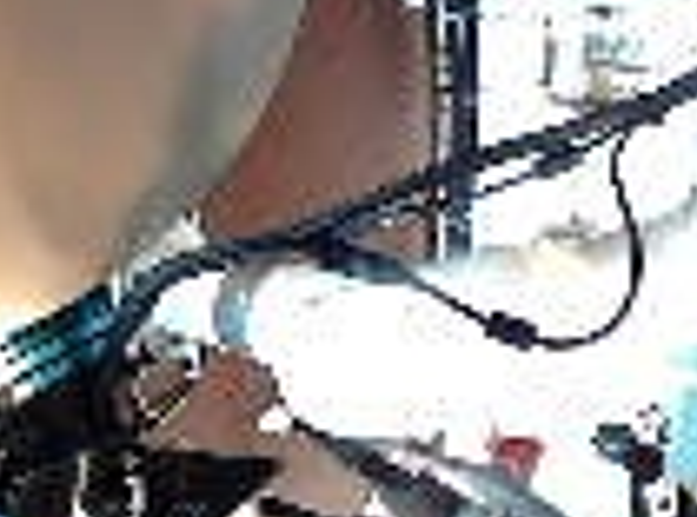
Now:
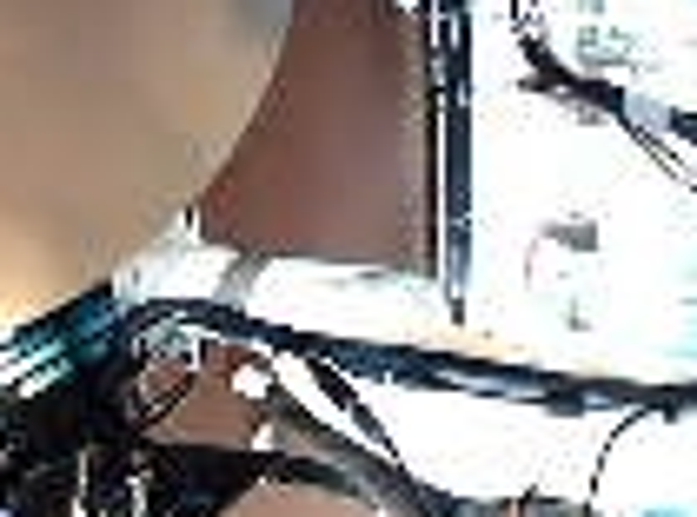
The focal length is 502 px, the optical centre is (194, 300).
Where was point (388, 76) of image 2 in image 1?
[395, 76]
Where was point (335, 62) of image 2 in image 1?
[343, 63]
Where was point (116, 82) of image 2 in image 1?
[119, 79]
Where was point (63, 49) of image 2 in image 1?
[65, 44]
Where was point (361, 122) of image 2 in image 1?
[365, 122]
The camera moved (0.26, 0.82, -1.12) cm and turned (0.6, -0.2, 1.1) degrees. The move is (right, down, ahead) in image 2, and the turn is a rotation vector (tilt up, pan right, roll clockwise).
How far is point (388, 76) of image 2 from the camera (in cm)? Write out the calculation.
Same point in image 1: (395, 76)
Lens distortion: too large to triangulate
Estimated depth: about 231.6 cm
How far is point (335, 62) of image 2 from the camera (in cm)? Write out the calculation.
Same point in image 1: (343, 63)
Lens distortion: too large to triangulate
Estimated depth: about 194.7 cm
